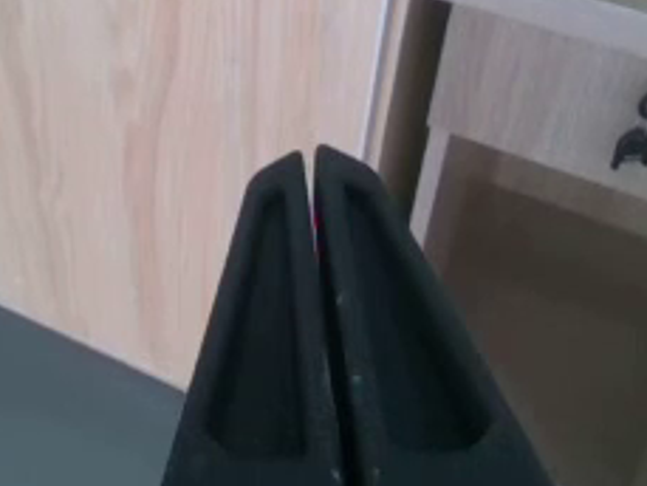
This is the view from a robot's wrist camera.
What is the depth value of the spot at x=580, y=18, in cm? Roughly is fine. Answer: 57 cm
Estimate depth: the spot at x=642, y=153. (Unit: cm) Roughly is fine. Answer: 61 cm
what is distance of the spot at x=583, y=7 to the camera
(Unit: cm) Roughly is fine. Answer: 56 cm
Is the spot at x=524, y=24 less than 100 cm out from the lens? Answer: Yes
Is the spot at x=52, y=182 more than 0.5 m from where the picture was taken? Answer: Yes
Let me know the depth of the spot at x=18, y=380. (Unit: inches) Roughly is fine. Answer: 42 in
